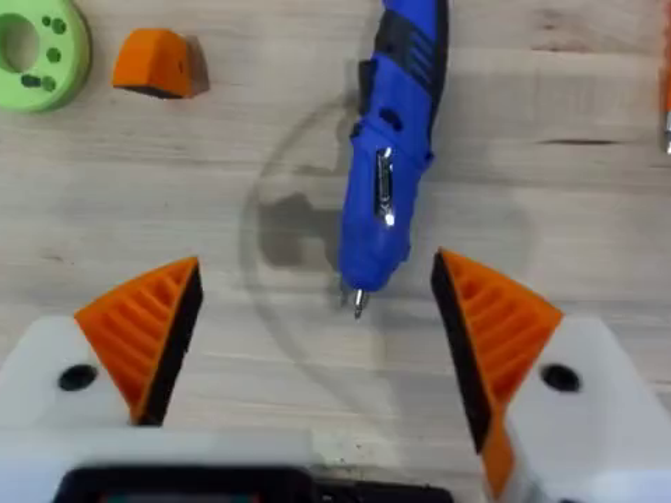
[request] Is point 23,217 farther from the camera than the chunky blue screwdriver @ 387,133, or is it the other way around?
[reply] point 23,217
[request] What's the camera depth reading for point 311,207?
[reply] 37.1 cm
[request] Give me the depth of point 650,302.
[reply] 38.5 cm
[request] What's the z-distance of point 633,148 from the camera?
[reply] 36.2 cm
